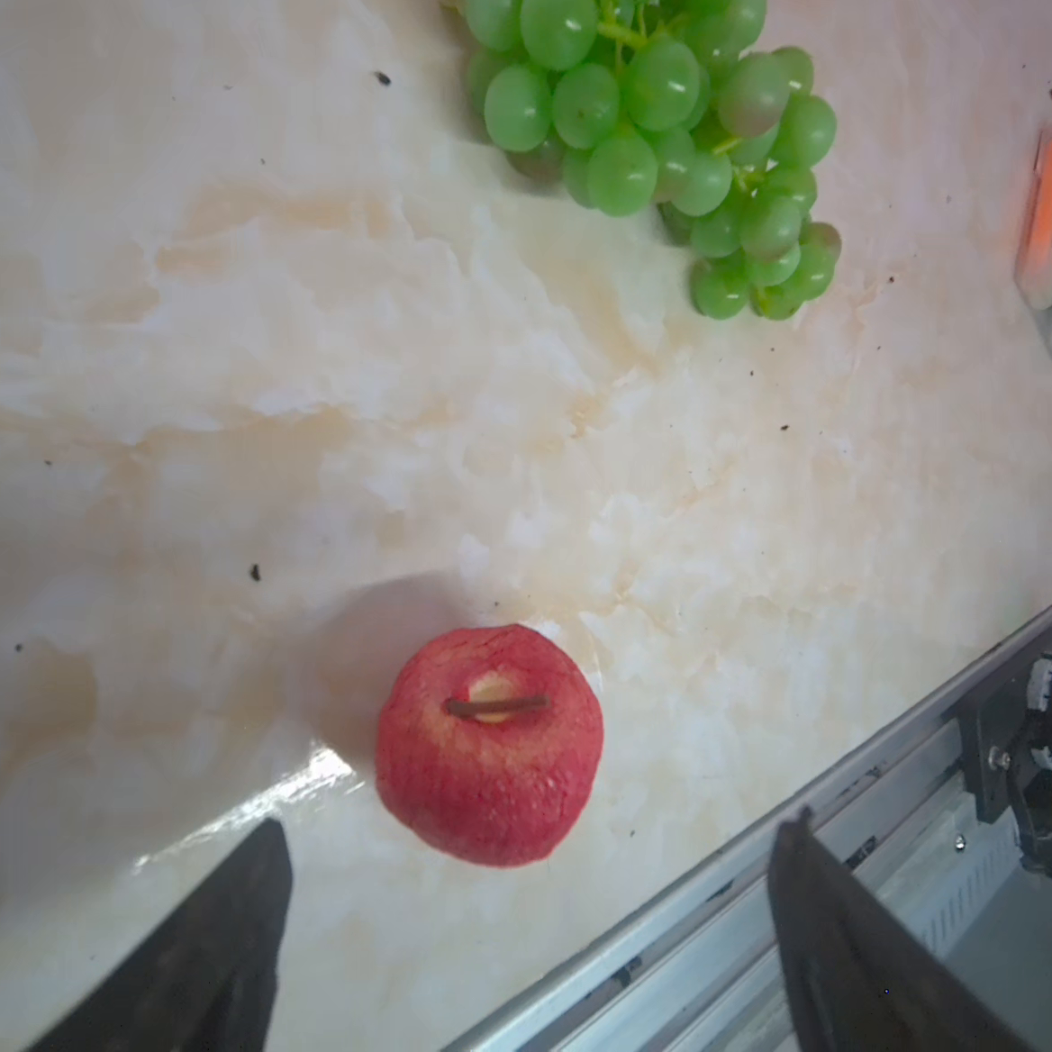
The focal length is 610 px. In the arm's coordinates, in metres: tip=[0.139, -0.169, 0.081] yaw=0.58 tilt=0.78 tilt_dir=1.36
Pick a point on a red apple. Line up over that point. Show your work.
Red apple: at (489, 720)
Going straight down, the gripper lands at: (419, 786)
Gap right in the image ≈ 0.014 m
Gap up in the image ≈ 0.011 m
Image right, in the arm's axes = (cos(yaw), sin(yaw)) = (cos(0.58), sin(0.58)) = (0.836, 0.548)
Image up, in the arm's axes = (-sin(yaw), cos(yaw)) = (-0.548, 0.836)
Move = gap right · image right + gap up · image up = 0.014 · (0.836, 0.548) + 0.011 · (-0.548, 0.836) = (0.006, 0.017) m
Goal = tip + move = (0.139, -0.169) + (0.006, 0.017) = (0.145, -0.152) m
Distance to move = √(0.006² + 0.017²) = 0.018 m
Lined up before the move (within 0.02 m)? 0.018 < 0.02, so yes
